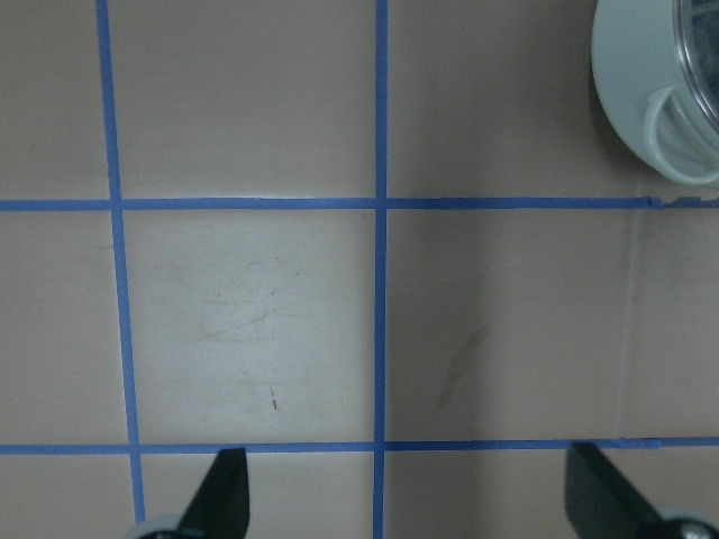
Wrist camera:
Could you estimate how far the lid is from the fingertips of the gripper? 34.6 centimetres
